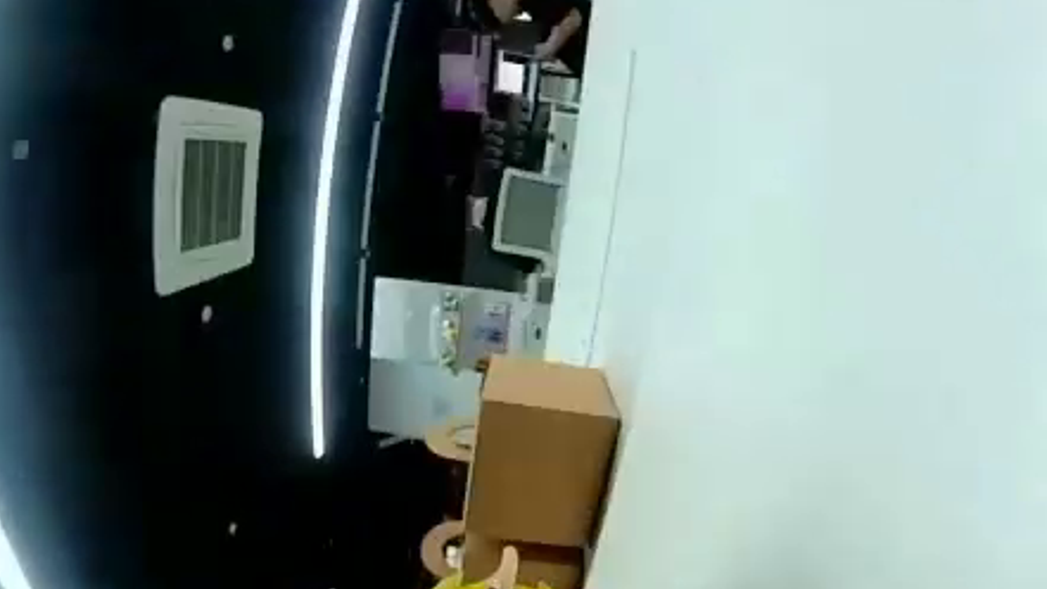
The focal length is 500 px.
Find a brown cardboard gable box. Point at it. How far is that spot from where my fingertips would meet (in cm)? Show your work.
Where the fingertips would meet: at (538, 555), depth ≈ 12.8 cm
Brown cardboard gable box: at (544, 442), depth ≈ 28.0 cm
Ahead = object depth - fingertip depth = 28.0 - 12.8 = 15.2 cm
Right of the fingertips ≈ 1.6 cm
Down from the fingertips ≈ -0.3 cm
Distance = √(ahead² + right² + down²) = √(15.2² + 1.6² + (-0.3)²) = 15.3 cm
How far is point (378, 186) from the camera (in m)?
5.205
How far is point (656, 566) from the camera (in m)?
0.184
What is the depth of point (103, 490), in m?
1.691
